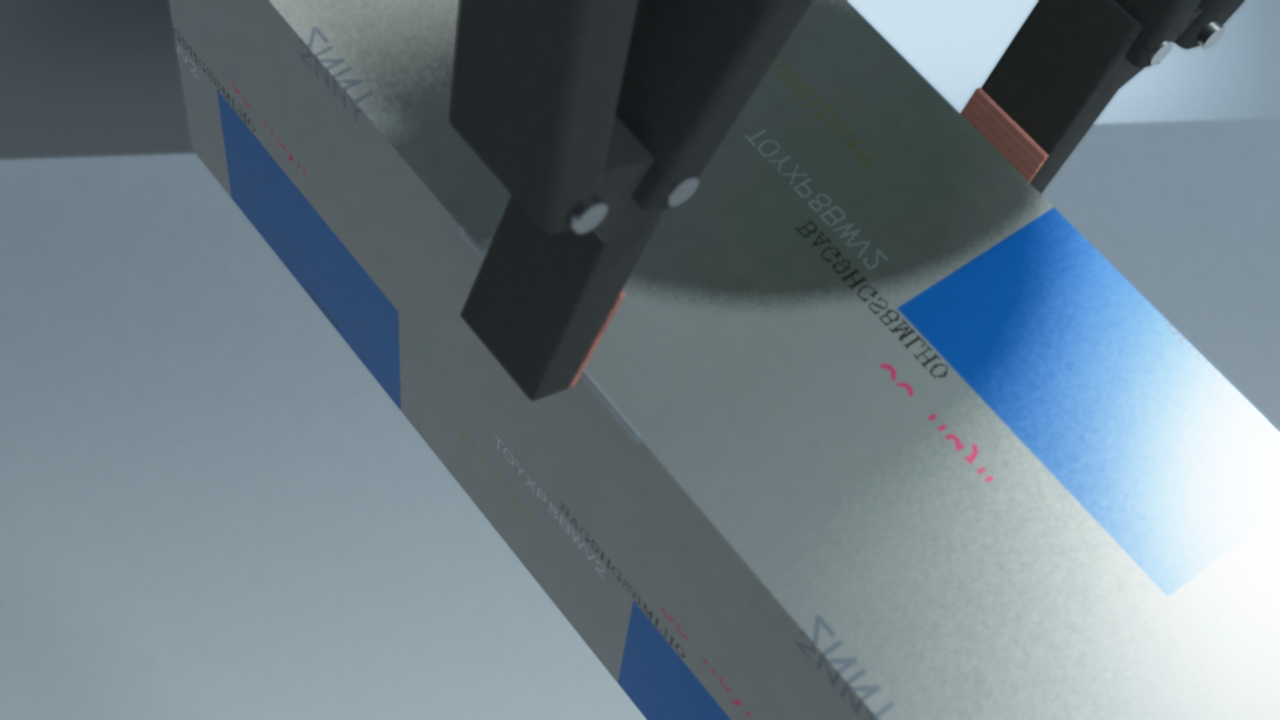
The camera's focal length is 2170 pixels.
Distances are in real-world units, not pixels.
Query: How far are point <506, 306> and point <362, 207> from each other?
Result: 5.4 centimetres
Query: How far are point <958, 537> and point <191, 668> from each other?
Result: 67.8 centimetres
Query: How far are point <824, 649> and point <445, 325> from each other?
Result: 8.4 centimetres
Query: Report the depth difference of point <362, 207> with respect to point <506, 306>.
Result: 4.5 centimetres
